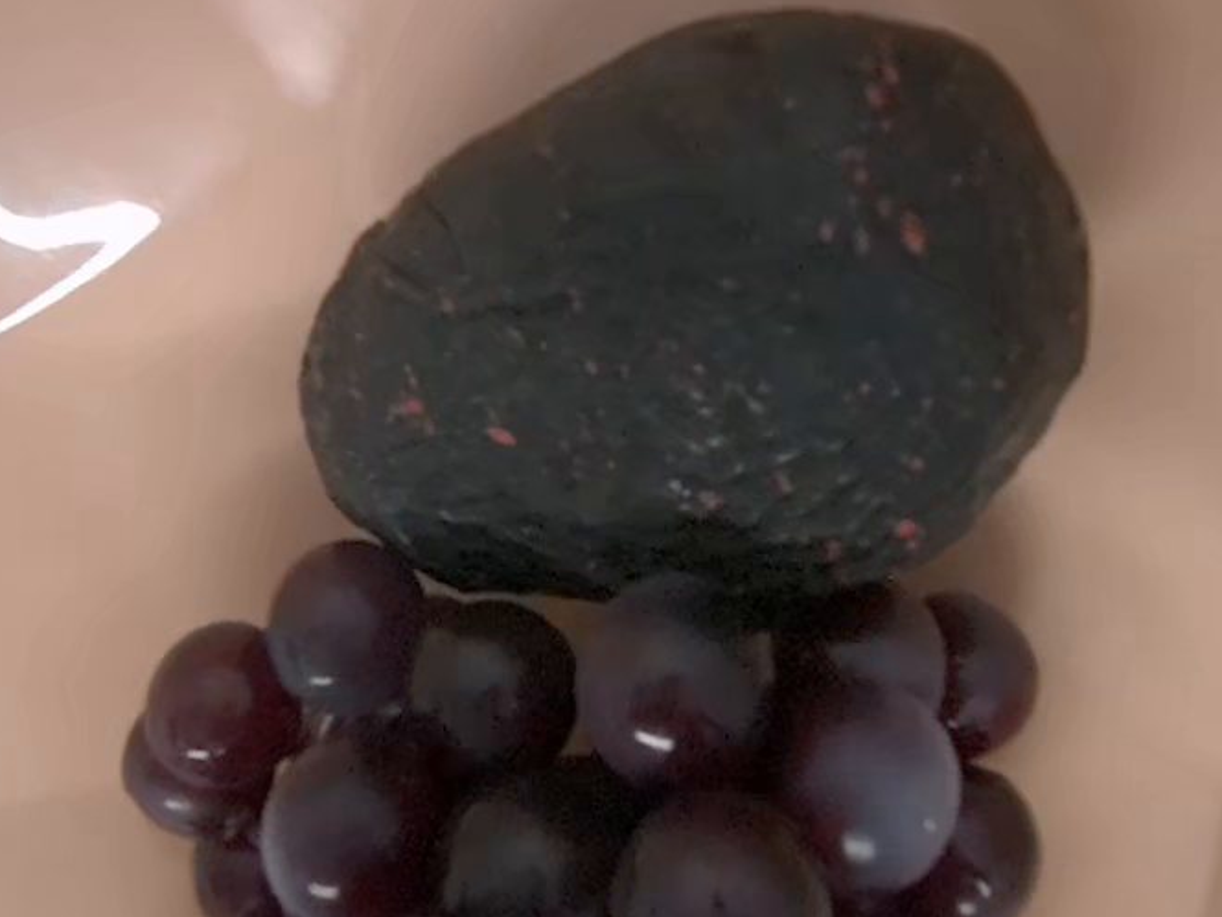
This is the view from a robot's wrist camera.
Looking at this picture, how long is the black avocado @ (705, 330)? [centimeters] 7.3 cm, roughly.
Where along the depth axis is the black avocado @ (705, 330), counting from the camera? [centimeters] About 10.9 cm from the camera.
